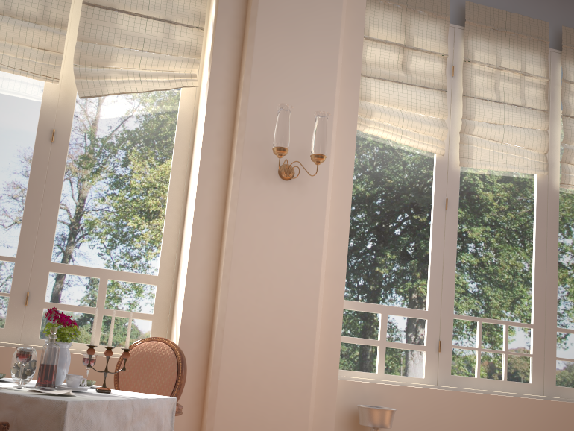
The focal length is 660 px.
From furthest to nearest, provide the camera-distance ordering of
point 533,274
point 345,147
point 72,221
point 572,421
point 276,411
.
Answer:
point 533,274, point 572,421, point 345,147, point 72,221, point 276,411

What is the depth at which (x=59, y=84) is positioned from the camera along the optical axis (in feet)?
13.3

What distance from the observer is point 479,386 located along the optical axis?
4546mm

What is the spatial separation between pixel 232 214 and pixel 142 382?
1.05 metres

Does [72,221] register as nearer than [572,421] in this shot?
Yes

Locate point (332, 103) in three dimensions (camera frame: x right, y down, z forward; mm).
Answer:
(269, -673, 4033)

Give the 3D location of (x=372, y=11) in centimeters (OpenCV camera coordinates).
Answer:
(60, -144, 479)

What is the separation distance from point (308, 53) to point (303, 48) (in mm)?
44

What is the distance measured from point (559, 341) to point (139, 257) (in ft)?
9.98

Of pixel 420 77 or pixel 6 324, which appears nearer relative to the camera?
pixel 6 324

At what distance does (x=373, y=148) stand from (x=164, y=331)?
1.91 m

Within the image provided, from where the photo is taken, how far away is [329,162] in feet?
13.0

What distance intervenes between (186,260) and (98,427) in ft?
5.74

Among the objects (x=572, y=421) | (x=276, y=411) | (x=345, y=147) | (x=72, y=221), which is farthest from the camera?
(x=572, y=421)

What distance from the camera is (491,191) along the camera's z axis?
4881 millimetres

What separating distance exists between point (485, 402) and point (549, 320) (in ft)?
2.85

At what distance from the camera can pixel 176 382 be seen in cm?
323

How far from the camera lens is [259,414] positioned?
354 centimetres

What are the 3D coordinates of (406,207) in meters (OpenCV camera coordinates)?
(0.83, -0.05, 4.64)

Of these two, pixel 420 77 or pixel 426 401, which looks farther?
pixel 420 77

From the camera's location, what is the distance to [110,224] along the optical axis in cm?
399

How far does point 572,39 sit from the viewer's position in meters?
5.30

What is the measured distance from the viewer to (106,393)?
8.08 ft
